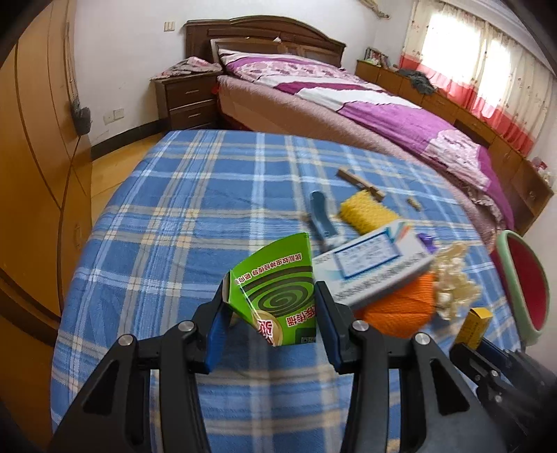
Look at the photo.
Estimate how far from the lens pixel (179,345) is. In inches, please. approximately 2.5 inches
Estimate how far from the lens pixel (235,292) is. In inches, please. approximately 4.1 inches
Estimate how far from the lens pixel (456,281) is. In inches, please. approximately 5.6 inches
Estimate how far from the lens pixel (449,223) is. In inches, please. approximately 10.4 inches
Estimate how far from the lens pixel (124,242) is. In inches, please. approximately 6.7 inches
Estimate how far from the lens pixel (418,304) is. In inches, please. approximately 5.2 inches
